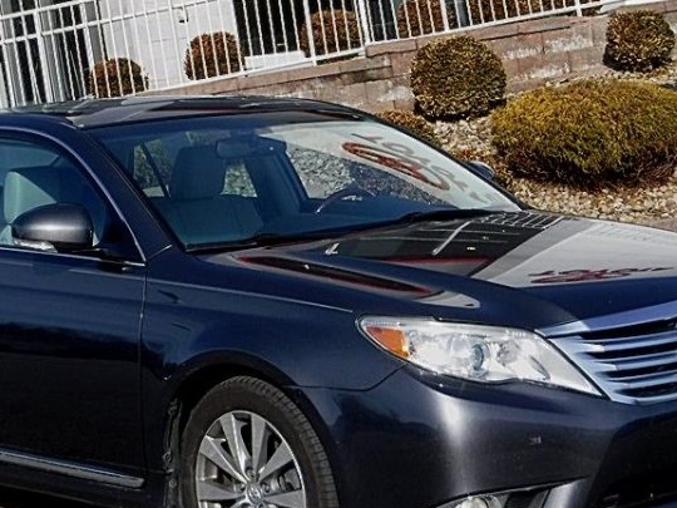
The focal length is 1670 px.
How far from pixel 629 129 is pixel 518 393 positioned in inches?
324

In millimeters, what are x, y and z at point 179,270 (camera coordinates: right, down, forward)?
(-517, 53, 5434)

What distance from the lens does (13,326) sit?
5.85 m

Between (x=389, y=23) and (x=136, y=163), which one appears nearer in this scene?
(x=136, y=163)

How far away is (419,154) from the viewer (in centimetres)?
676

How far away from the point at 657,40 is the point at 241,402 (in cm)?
1147

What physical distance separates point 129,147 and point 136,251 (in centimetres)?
60

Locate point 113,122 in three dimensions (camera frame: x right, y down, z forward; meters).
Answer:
(-0.84, -0.49, 6.23)

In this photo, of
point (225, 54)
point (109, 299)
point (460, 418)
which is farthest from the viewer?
point (225, 54)

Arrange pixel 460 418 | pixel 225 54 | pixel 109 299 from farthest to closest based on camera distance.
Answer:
1. pixel 225 54
2. pixel 109 299
3. pixel 460 418

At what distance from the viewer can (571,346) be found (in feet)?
15.7

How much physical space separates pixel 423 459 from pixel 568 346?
0.52 meters

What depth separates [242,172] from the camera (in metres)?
6.16

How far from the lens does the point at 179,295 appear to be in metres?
5.36

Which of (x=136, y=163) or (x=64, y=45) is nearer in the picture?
(x=136, y=163)

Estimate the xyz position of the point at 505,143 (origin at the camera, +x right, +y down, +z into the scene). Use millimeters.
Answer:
(1316, -869, 13212)

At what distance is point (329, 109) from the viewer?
6.89 m

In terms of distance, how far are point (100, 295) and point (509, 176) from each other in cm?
816

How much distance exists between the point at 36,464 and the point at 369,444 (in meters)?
1.58

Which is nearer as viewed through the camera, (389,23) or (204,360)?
(204,360)

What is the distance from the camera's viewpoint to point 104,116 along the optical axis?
6.34 meters

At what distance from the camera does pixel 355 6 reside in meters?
17.3

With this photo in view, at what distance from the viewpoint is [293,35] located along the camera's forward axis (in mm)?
17428
